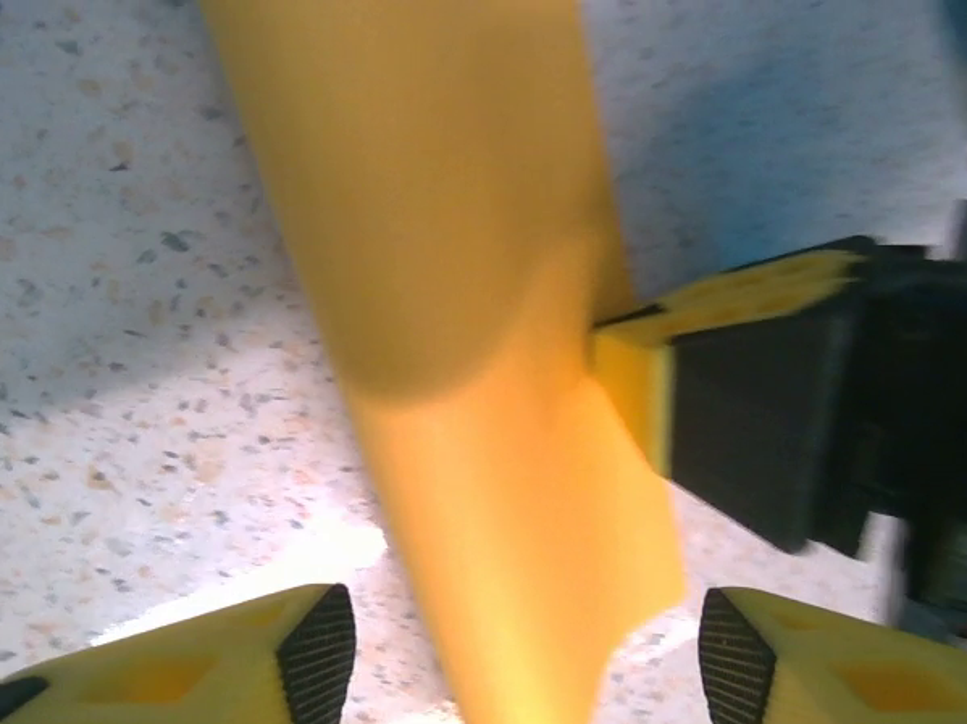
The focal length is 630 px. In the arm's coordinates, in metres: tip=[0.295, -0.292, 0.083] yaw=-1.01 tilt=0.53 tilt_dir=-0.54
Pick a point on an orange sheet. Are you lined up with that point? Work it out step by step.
Orange sheet: pixel (425, 133)
Going straight down, the gripper lands at: (397, 467)
Offset right in the picture ≈ 0.009 m
Offset up in the picture ≈ 0.076 m
Picture right, in the arm's axes = (cos(yaw), sin(yaw)) = (cos(-1.01), sin(-1.01)) = (0.532, -0.847)
Picture up, in the arm's axes = (-sin(yaw), cos(yaw)) = (0.847, 0.532)
Move = offset right * picture right + offset up * picture up = 0.009 * (0.532, -0.847) + 0.076 * (0.847, 0.532) = (0.069, 0.033) m
Target = tip + move = (0.295, -0.292) + (0.069, 0.033) = (0.364, -0.259) m
Distance to move = sqrt(0.069^2 + 0.033^2) = 0.076 m
Lined up (within 0.02 m)? 0.076 >= 0.02, so no
